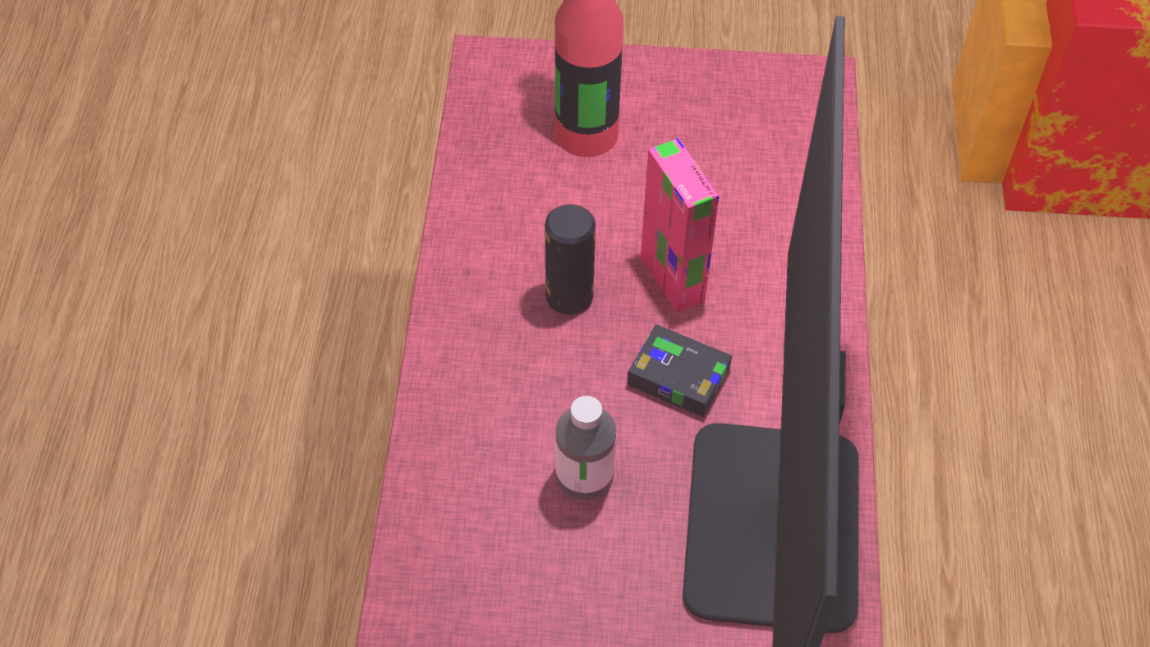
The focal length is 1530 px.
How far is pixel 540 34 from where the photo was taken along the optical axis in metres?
3.257

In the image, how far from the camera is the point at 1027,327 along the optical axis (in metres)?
2.833

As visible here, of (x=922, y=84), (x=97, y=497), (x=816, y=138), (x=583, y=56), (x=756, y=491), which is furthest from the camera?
(x=922, y=84)

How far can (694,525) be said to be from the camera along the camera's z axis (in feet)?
5.027

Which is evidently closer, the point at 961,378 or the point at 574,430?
the point at 574,430

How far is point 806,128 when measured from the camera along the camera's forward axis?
185.2 centimetres

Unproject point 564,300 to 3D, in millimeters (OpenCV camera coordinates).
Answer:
(-11, -25, 1665)

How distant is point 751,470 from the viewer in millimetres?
1570

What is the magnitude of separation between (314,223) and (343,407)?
0.426 metres

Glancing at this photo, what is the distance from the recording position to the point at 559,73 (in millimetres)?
1733

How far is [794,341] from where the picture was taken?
1442 millimetres

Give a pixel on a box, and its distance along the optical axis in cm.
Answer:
(679, 370), 161.8 cm

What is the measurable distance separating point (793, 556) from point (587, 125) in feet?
2.240

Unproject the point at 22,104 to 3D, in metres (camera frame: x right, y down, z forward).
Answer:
(-1.126, -0.446, 3.128)

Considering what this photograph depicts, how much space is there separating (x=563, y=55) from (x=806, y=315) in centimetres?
50.3

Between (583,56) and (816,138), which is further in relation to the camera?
(583,56)

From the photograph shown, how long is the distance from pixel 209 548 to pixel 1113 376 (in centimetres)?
162.1

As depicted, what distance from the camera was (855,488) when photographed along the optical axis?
5.113 feet
